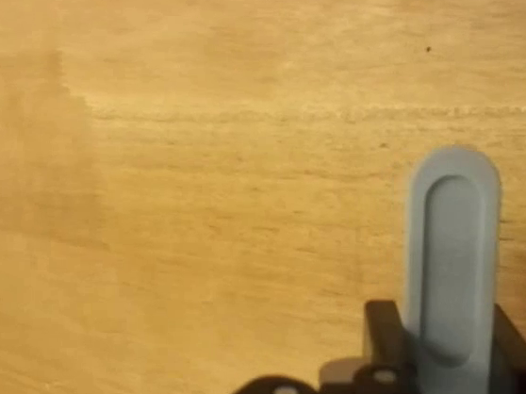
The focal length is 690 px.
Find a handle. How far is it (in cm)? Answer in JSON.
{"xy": [453, 265], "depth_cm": 14.5}
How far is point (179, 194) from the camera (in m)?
0.314
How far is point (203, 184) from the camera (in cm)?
30.5
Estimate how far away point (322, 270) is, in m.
0.283
